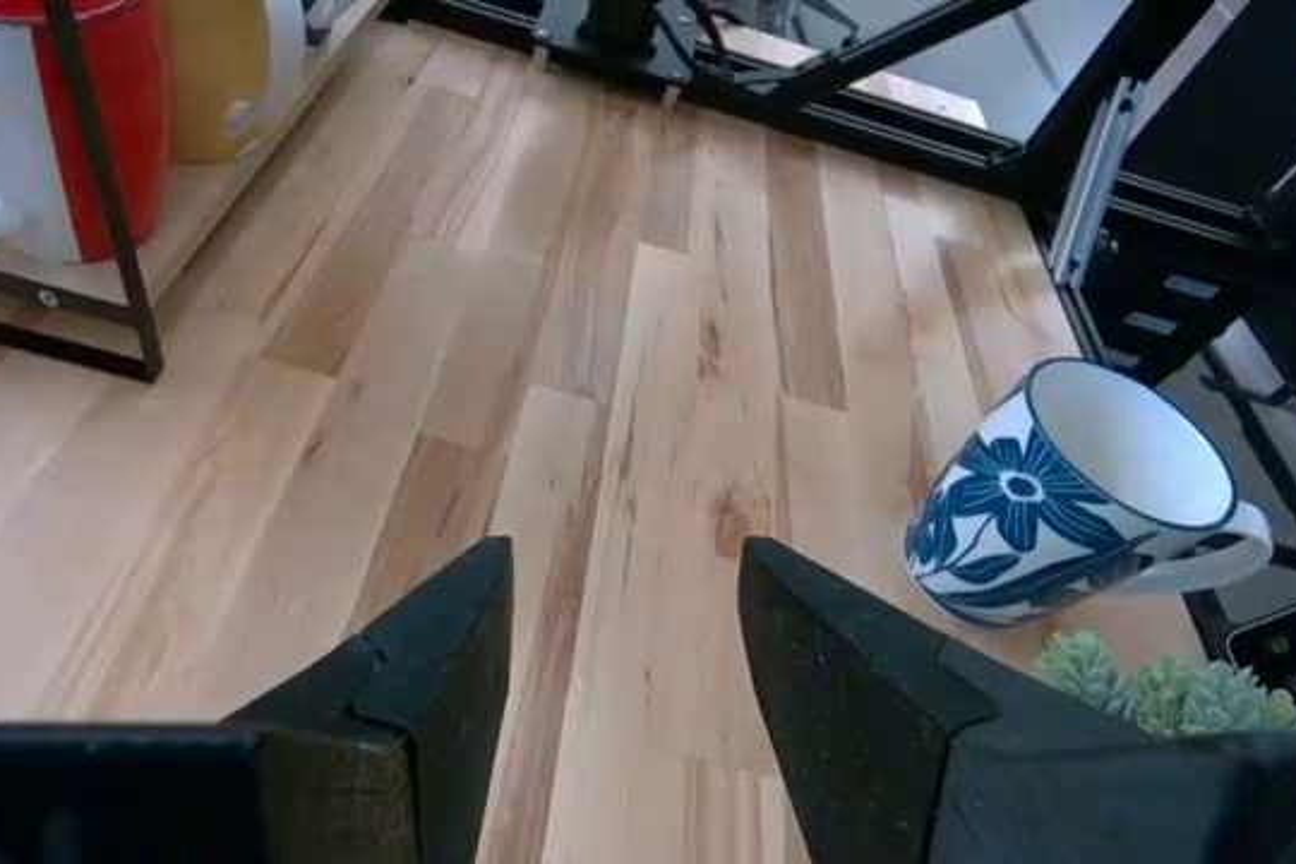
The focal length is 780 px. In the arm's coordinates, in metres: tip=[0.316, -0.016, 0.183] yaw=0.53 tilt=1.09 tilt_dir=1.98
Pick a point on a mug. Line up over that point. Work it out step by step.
Mug: at (1081, 490)
Spot straight below the gripper: below the image
Gap right in the image: about 0.201 m
Gap up in the image: about 0.113 m
Image right, in the arm's axes = (cos(yaw), sin(yaw)) = (cos(0.53), sin(0.53)) = (0.863, 0.506)
Image up, in the arm's axes = (-sin(yaw), cos(yaw)) = (-0.506, 0.863)
Move = gap right * image right + gap up * image up = 0.201 * (0.863, 0.506) + 0.113 * (-0.506, 0.863) = (0.116, 0.199) m
New position = tip + move = (0.316, -0.016) + (0.116, 0.199) = (0.432, 0.183) m
Length of the move = sqrt(0.116^2 + 0.199^2) = 0.230 m
Lined up to begin with (within 0.02 m)? 0.230 >= 0.02, so no
